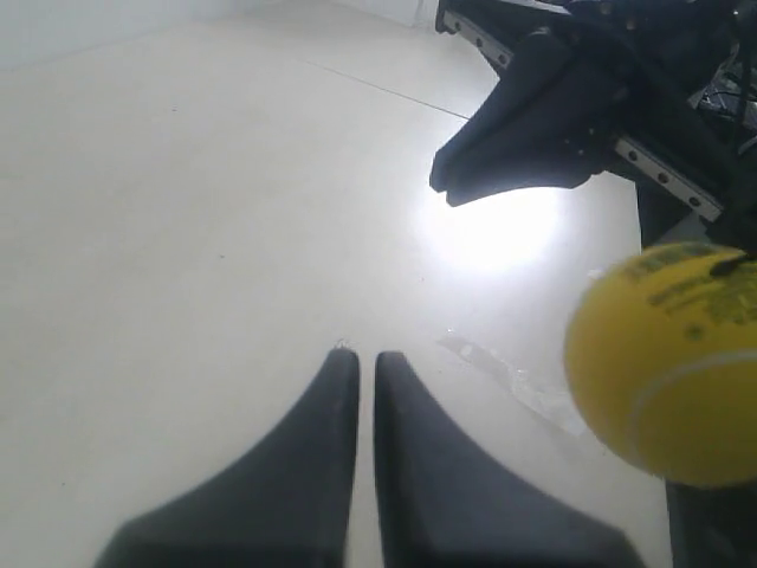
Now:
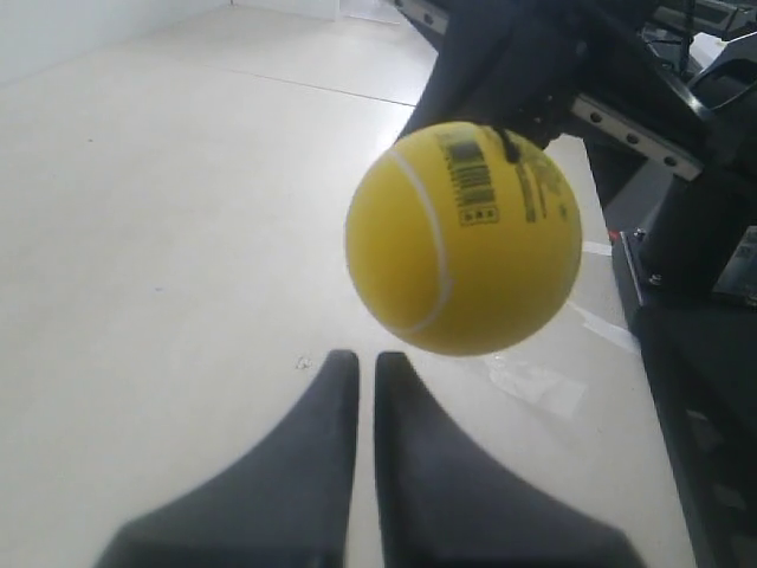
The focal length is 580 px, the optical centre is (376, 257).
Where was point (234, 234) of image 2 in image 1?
[292, 217]
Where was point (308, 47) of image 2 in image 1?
[382, 50]
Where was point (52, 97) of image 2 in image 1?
[142, 64]
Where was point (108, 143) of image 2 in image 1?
[188, 115]
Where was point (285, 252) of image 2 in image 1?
[336, 241]
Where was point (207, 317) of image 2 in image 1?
[259, 287]
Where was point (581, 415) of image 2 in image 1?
[589, 437]
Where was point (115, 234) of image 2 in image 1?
[186, 199]
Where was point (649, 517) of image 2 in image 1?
[638, 539]
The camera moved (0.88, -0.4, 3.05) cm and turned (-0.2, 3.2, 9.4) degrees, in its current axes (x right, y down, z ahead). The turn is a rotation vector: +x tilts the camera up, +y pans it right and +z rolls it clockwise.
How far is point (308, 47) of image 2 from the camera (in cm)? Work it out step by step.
In image 1: (382, 50)
Lens distortion: small
Corrected for the turn = (382, 50) rotated by (0.2, -3.2, -9.4) degrees = (316, 52)
Parallax in x = 316 - 308 = 8 px, too small to triangulate
Estimated depth: about 98.4 cm
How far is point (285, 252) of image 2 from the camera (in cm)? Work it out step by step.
In image 1: (336, 241)
Lens distortion: small
Corrected for the turn = (336, 241) rotated by (0.2, -3.2, -9.4) degrees = (301, 248)
Parallax in x = 301 - 285 = 16 px
Pixels from centre = 301 - 376 = -75 px
Depth = (focal length * move right - pixels from centre * move ahead) / parallax = (580 * 0.88 - (-75) * 3.05) / 16 = (510.4 - (-228.75)) / 16 = 739.15 / 16 = 46.2 cm
